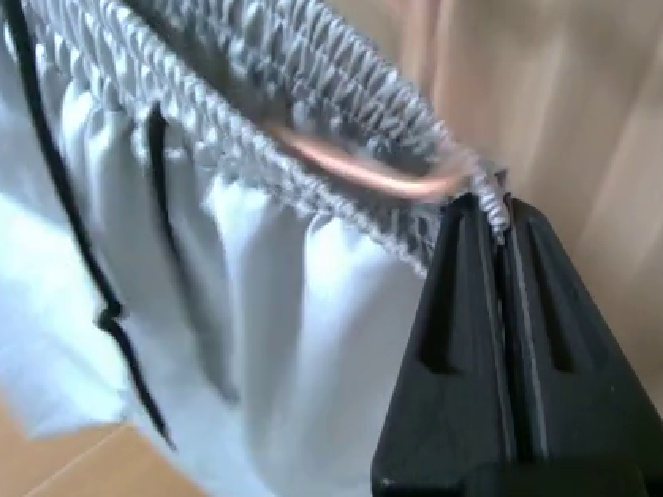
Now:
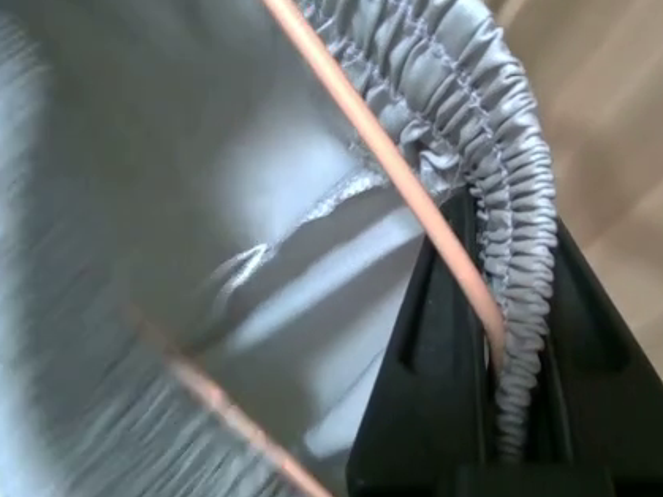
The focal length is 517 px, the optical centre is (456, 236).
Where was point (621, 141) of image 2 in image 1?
out of view
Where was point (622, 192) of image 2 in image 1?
[625, 40]
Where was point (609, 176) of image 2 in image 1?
[607, 31]
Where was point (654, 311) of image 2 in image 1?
out of view
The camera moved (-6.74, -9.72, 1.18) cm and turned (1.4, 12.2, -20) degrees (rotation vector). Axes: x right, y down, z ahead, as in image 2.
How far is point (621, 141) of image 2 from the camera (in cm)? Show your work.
Match in image 1: out of view, so can't triangulate
Depth ≈ 58.6 cm
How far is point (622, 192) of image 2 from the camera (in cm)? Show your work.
Match in image 1: (625, 40)
Lens distortion: small
Corrected for the turn = (625, 40) rotated by (-1.4, -12.2, 20) degrees = (561, 111)
Shift in y = 111 - 192 = -81 px
Pixels from centre = 111 - 236 = -125 px
Depth = (focal length × move down - pixels from centre × move ahead) / shift = (517 × (-9.72) - (-125) × 1.18) / (-81) = (-5025.24 - (-147.5)) / (-81) = -4877.74 / (-81) = 60.2 cm
